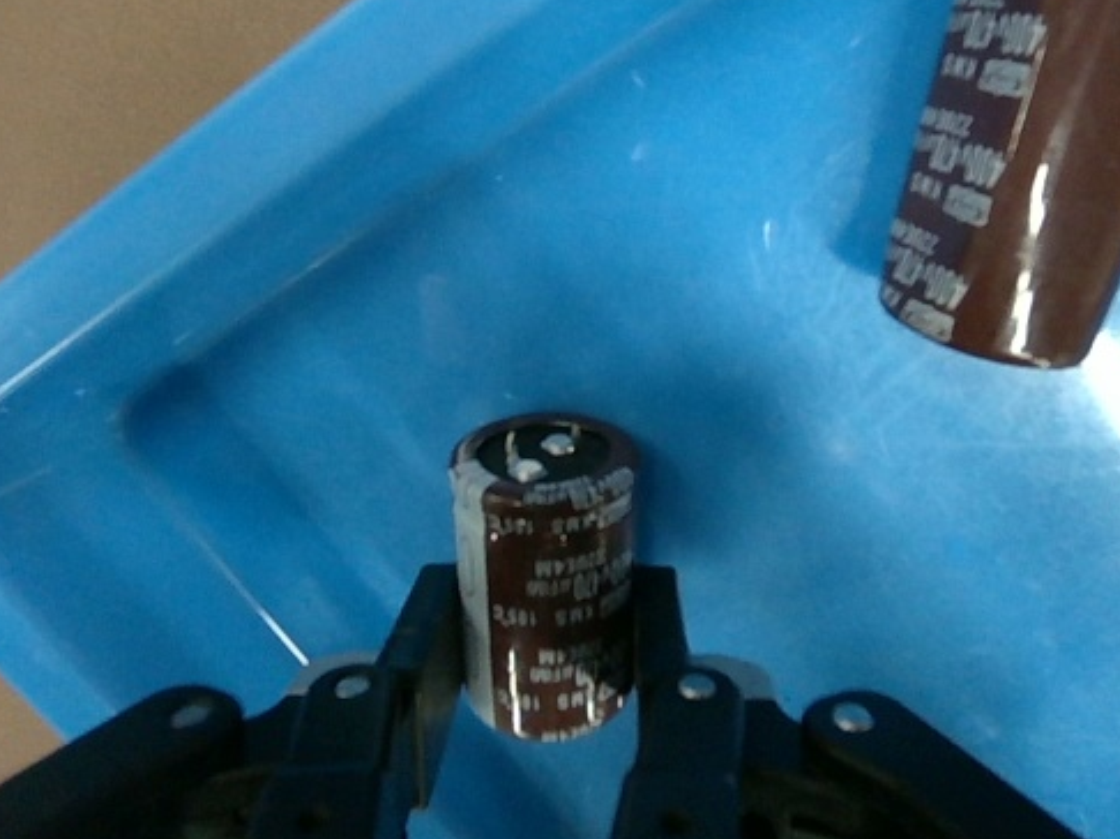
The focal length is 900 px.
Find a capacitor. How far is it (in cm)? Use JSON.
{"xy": [540, 480], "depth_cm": 12.9}
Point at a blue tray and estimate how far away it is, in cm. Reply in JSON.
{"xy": [586, 164], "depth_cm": 14.2}
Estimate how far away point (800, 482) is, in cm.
15.6
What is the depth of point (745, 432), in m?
0.15
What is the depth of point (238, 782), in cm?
10.6
